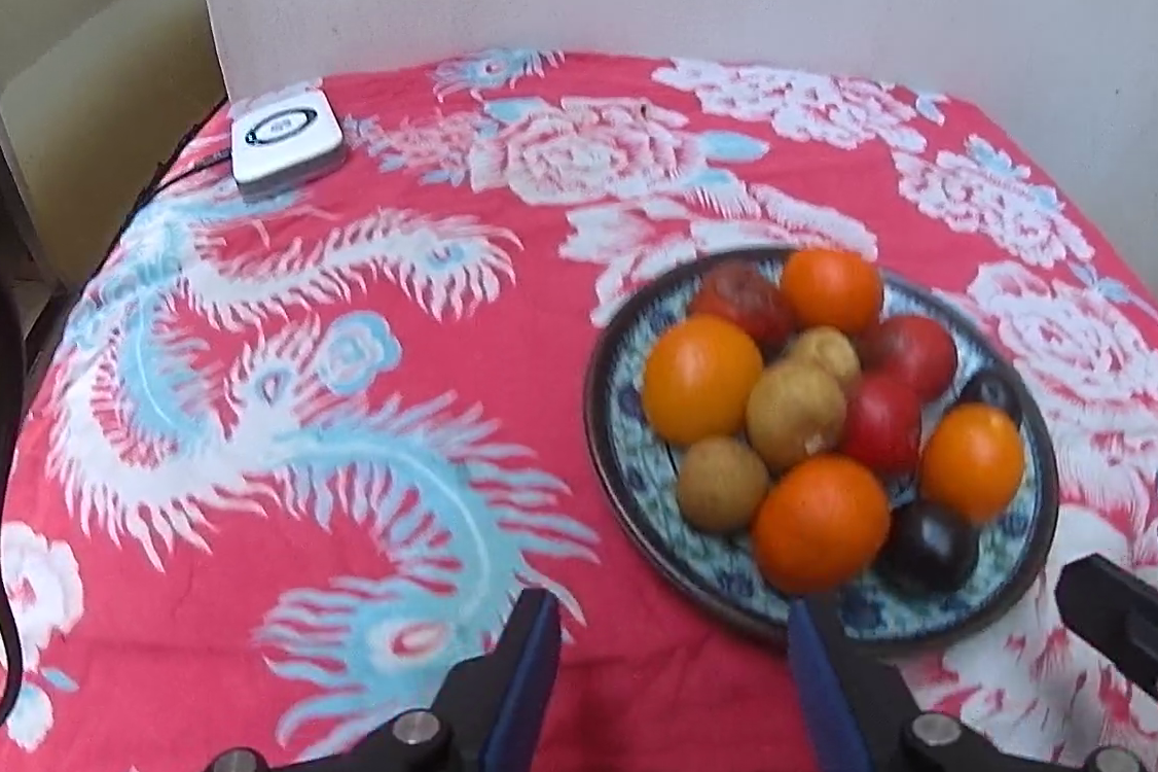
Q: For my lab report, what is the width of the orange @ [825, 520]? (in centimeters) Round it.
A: 3 cm
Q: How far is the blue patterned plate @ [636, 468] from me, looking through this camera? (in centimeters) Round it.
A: 17 cm
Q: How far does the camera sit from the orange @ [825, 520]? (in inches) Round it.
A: 5 in
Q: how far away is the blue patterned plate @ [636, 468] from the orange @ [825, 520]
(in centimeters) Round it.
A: 6 cm
